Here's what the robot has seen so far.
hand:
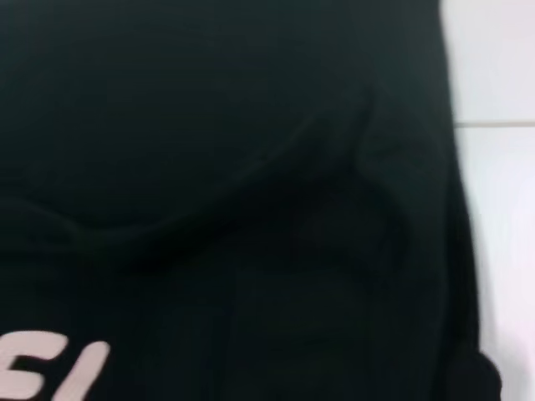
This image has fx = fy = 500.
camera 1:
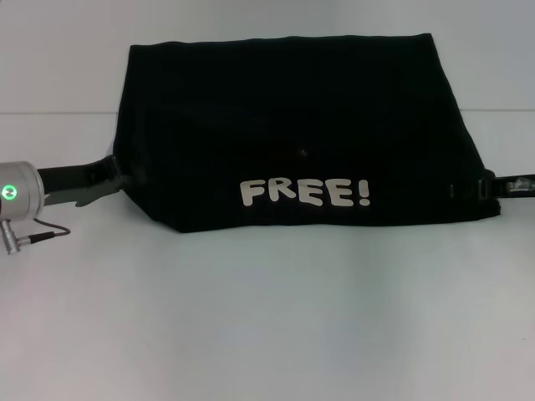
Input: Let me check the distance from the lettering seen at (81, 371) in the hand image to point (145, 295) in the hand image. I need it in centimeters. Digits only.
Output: 4.2
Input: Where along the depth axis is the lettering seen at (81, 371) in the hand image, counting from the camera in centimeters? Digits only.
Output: 22.4
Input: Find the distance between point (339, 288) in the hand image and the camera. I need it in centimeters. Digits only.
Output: 22.4
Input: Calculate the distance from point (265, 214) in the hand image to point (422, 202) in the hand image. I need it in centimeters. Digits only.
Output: 7.6
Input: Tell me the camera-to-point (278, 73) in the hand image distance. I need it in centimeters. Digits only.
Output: 33.1
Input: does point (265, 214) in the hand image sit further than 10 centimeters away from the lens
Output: yes
